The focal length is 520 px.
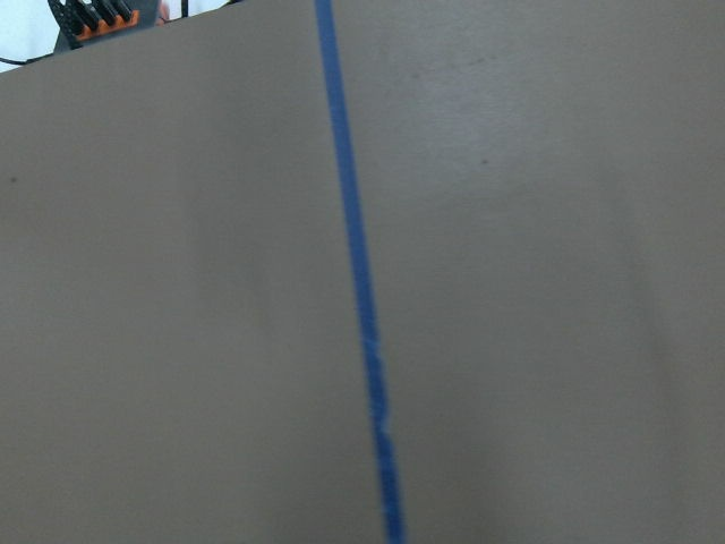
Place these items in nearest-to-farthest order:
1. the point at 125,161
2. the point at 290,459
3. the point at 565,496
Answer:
the point at 565,496, the point at 290,459, the point at 125,161

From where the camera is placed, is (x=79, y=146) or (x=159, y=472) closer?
(x=159, y=472)

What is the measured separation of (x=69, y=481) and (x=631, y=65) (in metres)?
0.388

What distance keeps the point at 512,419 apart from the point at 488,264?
8.0 centimetres

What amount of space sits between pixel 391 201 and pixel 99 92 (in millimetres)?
205

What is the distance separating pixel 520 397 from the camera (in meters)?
0.265

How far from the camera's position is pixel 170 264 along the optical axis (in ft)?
1.017

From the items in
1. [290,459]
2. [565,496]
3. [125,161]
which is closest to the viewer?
[565,496]

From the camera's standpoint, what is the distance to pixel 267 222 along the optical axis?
303 mm

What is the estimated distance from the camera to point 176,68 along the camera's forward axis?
0.329 metres

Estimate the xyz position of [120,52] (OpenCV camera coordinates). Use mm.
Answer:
(-157, -141, 338)

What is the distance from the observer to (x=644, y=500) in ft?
0.817

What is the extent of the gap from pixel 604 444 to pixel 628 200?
0.124 meters

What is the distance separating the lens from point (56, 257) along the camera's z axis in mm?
324

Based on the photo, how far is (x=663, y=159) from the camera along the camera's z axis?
27.0cm

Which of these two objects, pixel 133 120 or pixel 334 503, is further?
pixel 133 120

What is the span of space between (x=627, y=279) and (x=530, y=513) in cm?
12.6

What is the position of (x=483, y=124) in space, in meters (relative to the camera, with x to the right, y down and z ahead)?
(0.066, -0.081, 0.290)

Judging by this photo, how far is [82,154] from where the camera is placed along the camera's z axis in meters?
0.331

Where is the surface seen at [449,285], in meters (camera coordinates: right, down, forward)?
(0.045, 0.008, 0.280)

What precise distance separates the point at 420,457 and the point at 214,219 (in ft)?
0.581

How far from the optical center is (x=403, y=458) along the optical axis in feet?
0.888

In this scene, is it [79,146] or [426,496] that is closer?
[426,496]
